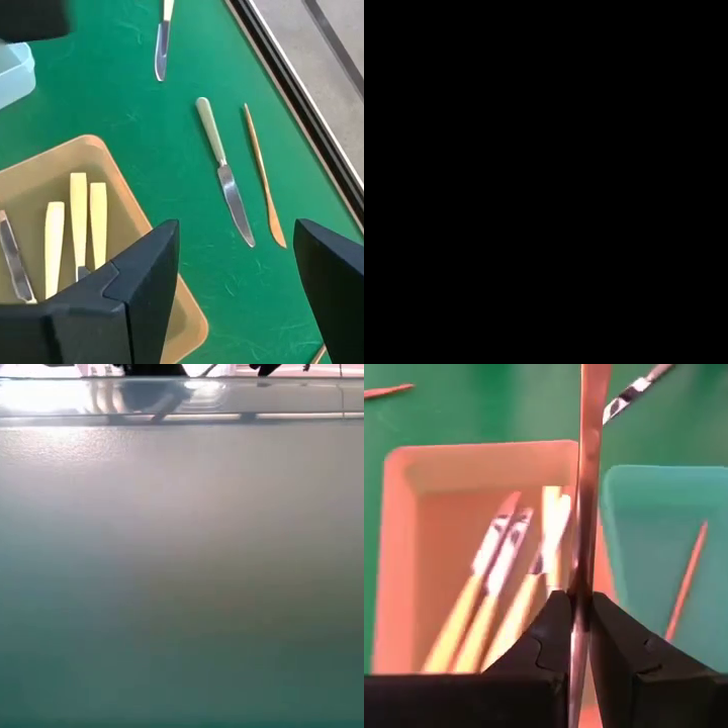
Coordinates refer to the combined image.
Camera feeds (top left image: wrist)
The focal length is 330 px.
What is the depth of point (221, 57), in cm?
51.2
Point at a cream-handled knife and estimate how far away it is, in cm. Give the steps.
Position in the image: (225, 172)
Opposite edges: (200, 98), (249, 245)
Size in the image = sqrt((249 - 200)**2 + (245 - 98)**2) = 155 px
Physical size ~ 21.6 cm
Distance from the camera = focal length * physical size / size in the image = 330 * 21.6 / 155 = 46.0 cm
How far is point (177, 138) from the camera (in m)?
0.46
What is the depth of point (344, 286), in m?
0.08
